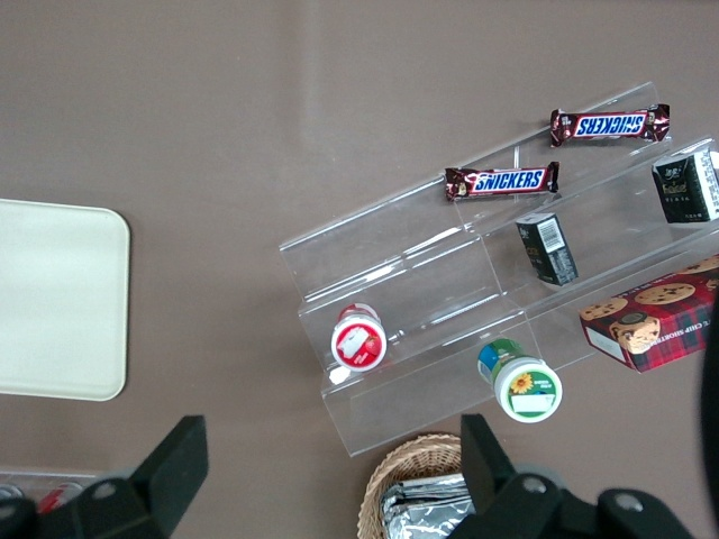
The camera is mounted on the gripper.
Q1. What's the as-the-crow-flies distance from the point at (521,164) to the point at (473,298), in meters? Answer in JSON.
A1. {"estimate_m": 0.178}

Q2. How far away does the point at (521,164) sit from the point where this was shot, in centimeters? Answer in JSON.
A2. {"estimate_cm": 55.6}

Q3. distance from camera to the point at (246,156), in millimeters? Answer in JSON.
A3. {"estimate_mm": 552}

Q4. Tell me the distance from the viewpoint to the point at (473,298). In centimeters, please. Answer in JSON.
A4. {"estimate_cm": 57.4}

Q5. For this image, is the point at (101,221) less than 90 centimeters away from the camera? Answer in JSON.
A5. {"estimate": true}

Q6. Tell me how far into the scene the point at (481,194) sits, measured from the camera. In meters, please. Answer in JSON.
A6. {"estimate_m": 0.532}

